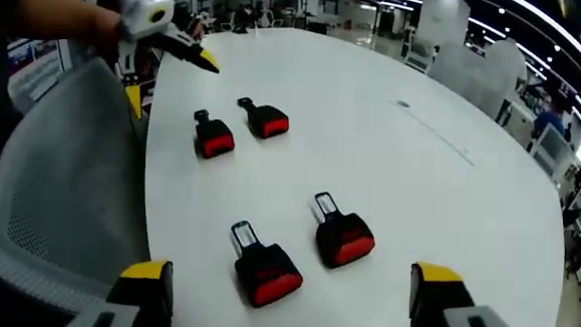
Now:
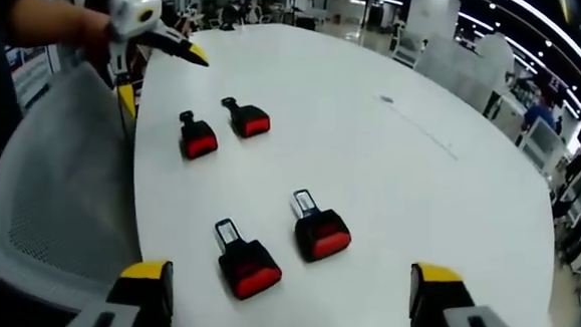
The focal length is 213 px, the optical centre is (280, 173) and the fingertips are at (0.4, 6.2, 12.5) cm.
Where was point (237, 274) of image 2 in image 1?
[255, 280]
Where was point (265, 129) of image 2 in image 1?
[284, 130]
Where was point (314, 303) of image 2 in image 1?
[335, 311]
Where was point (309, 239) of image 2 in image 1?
[332, 244]
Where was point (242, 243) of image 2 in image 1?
[260, 247]
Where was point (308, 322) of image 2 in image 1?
out of view
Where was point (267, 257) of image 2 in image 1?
[287, 262]
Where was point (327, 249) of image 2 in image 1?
[350, 254]
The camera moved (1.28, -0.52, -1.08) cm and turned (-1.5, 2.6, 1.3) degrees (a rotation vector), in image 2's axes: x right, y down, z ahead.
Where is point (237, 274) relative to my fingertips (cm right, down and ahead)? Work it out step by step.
Same point in image 1: (255, 280)
Lens distortion: too large to triangulate
Depth by eye ≈ 17.2 cm
Right of the camera ≈ -3.8 cm
Down from the camera ≈ 9.1 cm
From the fingertips = (right, down, depth) - fingertips = (-3.8, 9.1, 17.2) - (0.4, 6.2, 12.5) = (-4.2, 2.9, 4.7) cm
Between the fingers? no
